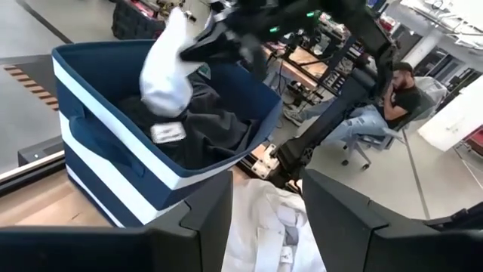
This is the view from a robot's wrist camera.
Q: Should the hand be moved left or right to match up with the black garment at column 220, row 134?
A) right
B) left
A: B) left
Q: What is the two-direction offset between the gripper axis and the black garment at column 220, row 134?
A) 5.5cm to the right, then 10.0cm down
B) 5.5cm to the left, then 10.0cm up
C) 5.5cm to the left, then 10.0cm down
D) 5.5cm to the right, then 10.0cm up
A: C) 5.5cm to the left, then 10.0cm down
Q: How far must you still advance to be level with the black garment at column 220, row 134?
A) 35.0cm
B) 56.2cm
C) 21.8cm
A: A) 35.0cm
